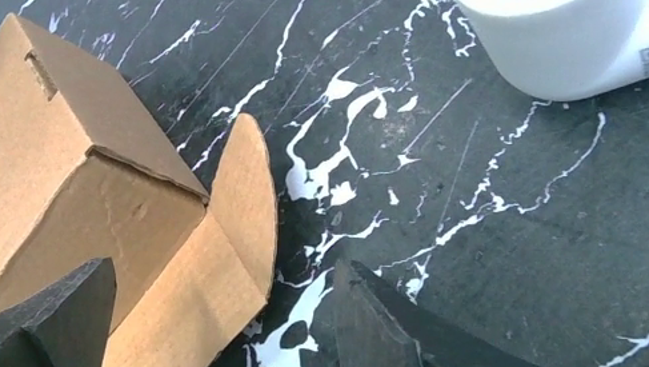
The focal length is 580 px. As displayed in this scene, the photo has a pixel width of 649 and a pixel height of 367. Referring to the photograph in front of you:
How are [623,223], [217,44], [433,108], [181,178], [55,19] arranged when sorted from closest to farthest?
[623,223] < [433,108] < [181,178] < [217,44] < [55,19]

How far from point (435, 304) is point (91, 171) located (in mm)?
96

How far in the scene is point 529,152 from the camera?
0.144 metres

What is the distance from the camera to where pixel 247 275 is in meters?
0.166

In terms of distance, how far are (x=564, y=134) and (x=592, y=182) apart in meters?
0.013

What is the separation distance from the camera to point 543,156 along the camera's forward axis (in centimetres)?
14.2

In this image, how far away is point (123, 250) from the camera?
17.2cm

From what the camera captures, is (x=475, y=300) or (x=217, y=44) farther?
(x=217, y=44)

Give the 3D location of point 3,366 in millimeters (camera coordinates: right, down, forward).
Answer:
(-45, 26, 76)

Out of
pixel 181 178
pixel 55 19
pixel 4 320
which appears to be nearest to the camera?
pixel 4 320

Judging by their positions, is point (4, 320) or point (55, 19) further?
point (55, 19)

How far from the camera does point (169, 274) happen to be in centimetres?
18.4

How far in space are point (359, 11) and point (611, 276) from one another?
0.345ft

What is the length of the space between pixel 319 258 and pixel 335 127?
40mm

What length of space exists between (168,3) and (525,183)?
0.166m

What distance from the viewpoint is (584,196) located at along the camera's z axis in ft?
0.444

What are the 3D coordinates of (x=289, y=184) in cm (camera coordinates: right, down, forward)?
(-1.1, 0.1, 17.6)

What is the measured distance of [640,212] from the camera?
12.9 centimetres

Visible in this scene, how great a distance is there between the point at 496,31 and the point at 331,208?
7.1 cm

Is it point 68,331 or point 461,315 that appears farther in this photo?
point 461,315

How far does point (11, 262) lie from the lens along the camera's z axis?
151 mm

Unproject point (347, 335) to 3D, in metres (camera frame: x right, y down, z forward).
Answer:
(0.005, 0.033, 0.128)

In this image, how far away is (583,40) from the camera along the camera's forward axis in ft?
0.364
